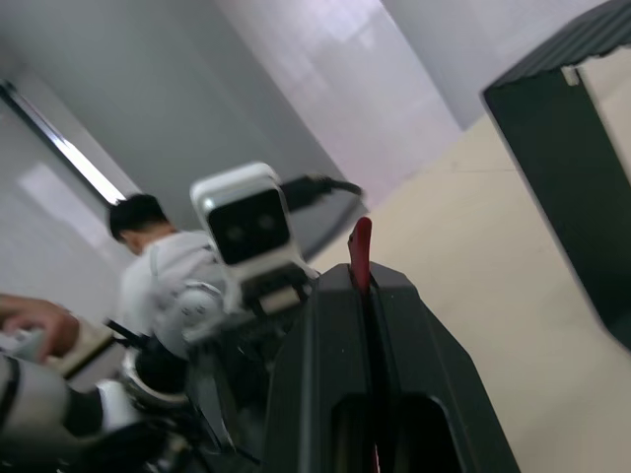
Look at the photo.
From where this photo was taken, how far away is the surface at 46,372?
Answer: about 28.0 centimetres
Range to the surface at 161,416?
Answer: about 31.0 centimetres
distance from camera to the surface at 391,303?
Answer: about 7.1 centimetres
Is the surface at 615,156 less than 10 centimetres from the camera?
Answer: no
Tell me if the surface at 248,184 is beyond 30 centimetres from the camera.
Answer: no
